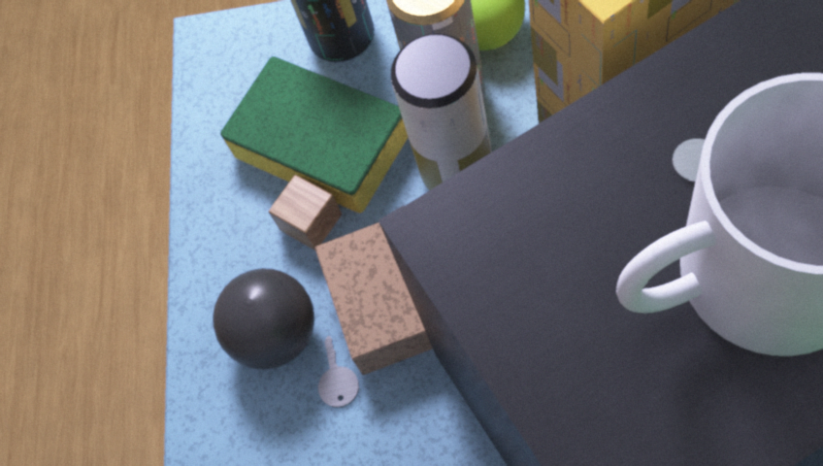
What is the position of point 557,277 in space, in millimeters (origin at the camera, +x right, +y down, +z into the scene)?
(67, 20, 476)

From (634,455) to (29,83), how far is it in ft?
6.034

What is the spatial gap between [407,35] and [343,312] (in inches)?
7.20

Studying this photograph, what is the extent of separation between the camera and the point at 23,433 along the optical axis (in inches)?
68.15

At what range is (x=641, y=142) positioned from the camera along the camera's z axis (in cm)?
49.8

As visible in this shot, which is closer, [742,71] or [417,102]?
[742,71]

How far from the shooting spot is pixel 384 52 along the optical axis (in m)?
0.802

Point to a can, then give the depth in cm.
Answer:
(441, 105), 62.2 cm

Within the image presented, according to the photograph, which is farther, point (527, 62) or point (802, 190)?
point (527, 62)

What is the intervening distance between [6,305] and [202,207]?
3.976 feet

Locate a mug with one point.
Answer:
(767, 210)

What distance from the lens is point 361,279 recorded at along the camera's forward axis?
68.6cm

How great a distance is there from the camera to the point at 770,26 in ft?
1.684

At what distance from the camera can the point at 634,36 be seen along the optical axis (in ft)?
1.801

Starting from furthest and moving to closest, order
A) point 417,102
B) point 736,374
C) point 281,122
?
point 281,122
point 417,102
point 736,374

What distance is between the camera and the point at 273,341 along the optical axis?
660mm

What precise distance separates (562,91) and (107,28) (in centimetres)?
161.9

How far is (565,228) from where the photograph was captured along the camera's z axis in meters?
0.486

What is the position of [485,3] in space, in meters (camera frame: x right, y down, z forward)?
(0.053, -0.163, 0.740)
